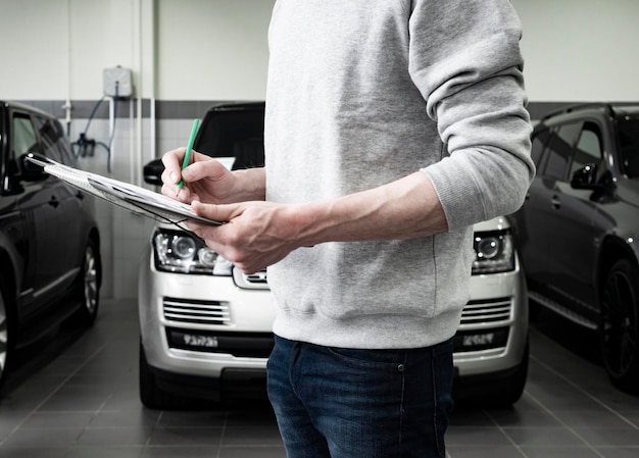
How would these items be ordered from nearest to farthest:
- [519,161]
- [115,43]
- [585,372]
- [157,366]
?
1. [519,161]
2. [157,366]
3. [585,372]
4. [115,43]

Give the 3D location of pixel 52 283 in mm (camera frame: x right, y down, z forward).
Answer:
(-1712, 347, 5191)

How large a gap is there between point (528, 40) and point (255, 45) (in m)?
2.76

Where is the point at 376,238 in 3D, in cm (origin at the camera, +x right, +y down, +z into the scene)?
(8, 1, 111)

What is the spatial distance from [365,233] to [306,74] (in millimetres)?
301

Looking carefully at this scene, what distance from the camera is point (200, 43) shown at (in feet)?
26.4

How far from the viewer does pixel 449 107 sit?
1.11m

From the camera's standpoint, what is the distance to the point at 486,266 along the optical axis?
12.7 feet

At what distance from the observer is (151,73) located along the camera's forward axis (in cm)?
792

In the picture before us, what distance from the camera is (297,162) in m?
1.28

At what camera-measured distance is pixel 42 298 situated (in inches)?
194

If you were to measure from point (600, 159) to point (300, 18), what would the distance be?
14.5 feet

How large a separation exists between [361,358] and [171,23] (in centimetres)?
734

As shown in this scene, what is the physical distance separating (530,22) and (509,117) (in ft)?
24.8

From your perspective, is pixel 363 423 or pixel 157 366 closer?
pixel 363 423

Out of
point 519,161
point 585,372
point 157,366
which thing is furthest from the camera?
point 585,372

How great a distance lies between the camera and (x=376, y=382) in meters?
1.18

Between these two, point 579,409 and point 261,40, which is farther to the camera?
point 261,40

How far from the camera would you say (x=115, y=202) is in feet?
3.96

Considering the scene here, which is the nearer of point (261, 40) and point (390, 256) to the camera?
point (390, 256)

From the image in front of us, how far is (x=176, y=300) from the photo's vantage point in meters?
3.76

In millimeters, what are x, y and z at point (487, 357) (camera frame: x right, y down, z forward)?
(785, 601, 3781)

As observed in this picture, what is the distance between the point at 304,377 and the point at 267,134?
0.42m
